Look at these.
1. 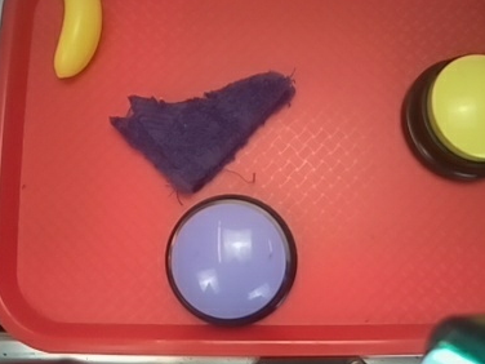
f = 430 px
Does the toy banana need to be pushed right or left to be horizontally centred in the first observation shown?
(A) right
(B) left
(A)
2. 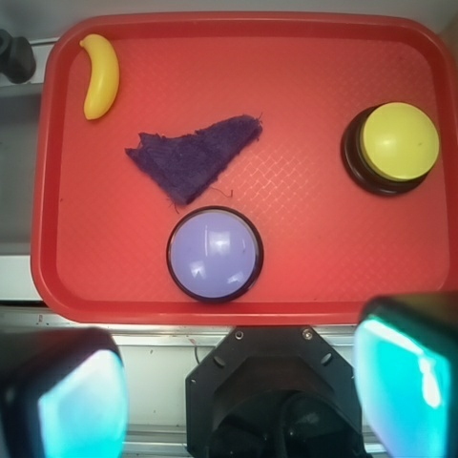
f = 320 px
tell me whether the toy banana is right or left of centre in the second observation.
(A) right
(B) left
(B)
